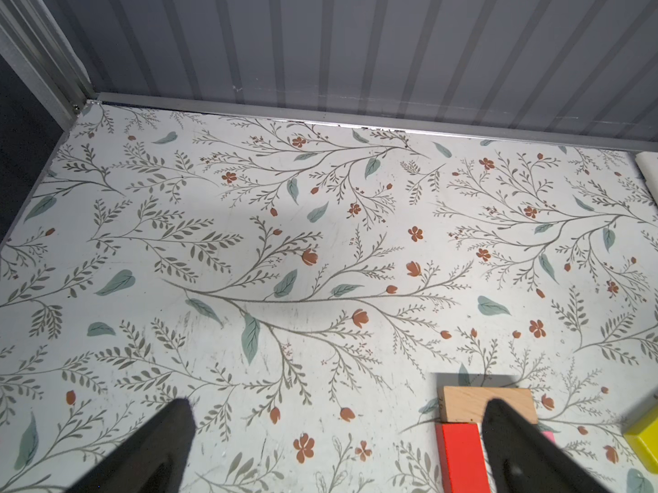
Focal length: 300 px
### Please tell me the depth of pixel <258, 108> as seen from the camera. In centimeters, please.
approximately 39.9 cm

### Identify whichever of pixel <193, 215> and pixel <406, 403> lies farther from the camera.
pixel <193, 215>

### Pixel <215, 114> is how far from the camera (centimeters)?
approximately 38.1 cm

